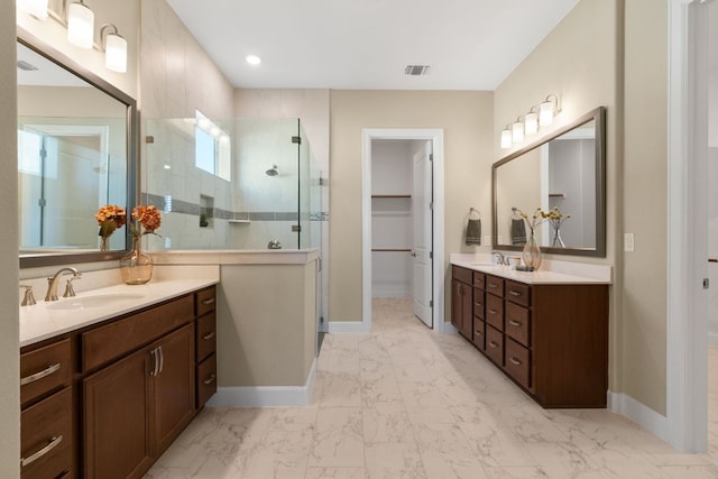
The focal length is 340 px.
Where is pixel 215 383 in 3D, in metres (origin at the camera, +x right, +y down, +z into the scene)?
(-0.93, 0.94, 2.20)

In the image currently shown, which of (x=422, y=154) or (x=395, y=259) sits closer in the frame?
(x=422, y=154)

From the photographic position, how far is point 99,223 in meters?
1.89

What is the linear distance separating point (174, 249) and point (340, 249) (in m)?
1.88

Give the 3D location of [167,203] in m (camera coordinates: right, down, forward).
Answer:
(-1.45, -0.27, 2.55)

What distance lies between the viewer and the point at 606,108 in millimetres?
2256

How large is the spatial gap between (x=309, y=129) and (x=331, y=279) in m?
1.78

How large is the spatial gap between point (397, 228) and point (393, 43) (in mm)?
3691

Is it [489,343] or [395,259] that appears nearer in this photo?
[489,343]

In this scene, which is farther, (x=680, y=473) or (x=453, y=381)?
(x=453, y=381)

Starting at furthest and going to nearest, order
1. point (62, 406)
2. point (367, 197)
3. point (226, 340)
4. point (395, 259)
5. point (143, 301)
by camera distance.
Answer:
point (395, 259) → point (367, 197) → point (226, 340) → point (143, 301) → point (62, 406)

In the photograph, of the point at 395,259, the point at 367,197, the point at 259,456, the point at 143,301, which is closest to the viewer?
the point at 143,301

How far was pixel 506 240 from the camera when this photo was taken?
143 inches

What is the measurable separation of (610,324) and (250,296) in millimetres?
2368

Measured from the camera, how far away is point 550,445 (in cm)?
182

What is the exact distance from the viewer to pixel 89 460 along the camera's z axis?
113 centimetres

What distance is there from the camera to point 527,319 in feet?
7.57

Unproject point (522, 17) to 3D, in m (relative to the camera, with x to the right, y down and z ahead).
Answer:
(1.31, -1.79, 2.71)

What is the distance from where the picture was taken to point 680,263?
5.80 ft

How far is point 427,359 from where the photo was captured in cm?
313

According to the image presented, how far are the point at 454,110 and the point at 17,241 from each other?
4.11 meters

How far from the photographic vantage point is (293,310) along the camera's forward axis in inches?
87.6

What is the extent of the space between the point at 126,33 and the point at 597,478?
3.61 meters
